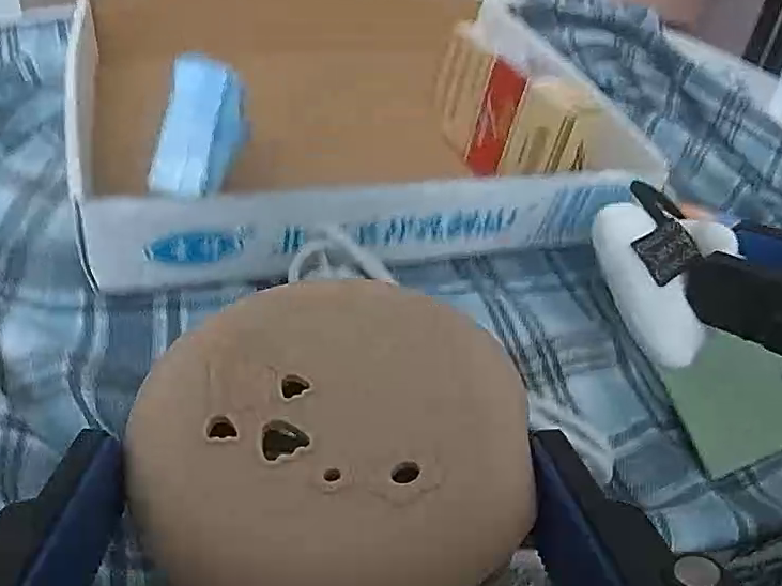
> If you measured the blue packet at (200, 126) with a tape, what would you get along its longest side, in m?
~0.042 m
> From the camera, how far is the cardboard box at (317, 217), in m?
~0.216 m
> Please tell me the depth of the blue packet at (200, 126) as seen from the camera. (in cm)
~19.0 cm
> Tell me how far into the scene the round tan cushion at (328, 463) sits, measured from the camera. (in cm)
~10.7 cm
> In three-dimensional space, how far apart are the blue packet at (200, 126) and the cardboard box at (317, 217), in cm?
~5.0 cm
